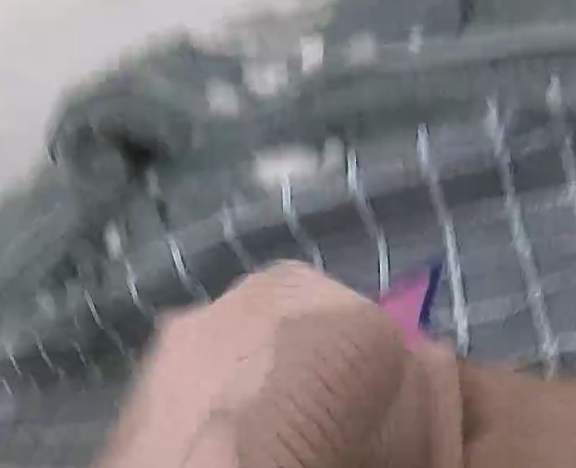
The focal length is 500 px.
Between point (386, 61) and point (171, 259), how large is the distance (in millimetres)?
196

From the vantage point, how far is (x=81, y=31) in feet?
2.494

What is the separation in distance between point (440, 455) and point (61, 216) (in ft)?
1.337

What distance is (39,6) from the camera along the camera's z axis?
0.746 m

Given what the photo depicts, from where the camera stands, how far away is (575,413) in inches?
6.06

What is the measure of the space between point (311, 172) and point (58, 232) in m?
0.256

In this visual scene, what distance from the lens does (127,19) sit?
0.736m

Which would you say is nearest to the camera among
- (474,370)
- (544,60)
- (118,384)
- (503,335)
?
(474,370)

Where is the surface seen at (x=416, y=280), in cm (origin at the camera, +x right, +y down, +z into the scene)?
(7.5, 2.6, 28.5)

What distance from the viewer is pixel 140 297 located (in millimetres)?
348

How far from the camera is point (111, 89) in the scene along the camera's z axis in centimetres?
38.4

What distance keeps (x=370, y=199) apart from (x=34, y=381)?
345 mm

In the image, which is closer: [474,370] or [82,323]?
[474,370]

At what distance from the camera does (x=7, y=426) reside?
0.389 meters

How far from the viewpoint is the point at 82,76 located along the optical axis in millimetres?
805

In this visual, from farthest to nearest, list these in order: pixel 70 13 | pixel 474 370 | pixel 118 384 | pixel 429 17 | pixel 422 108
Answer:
pixel 70 13 > pixel 118 384 > pixel 429 17 > pixel 422 108 > pixel 474 370

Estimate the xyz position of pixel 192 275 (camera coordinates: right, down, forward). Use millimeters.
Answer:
(-65, 27, 337)

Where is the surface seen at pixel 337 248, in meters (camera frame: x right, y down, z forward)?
(0.031, 0.009, 0.316)

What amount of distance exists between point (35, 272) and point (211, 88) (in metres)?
0.238

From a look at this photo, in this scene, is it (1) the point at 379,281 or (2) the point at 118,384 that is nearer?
(1) the point at 379,281

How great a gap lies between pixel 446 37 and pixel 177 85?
209 mm

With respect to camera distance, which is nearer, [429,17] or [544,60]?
[544,60]

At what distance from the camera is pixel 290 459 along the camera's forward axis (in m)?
0.101
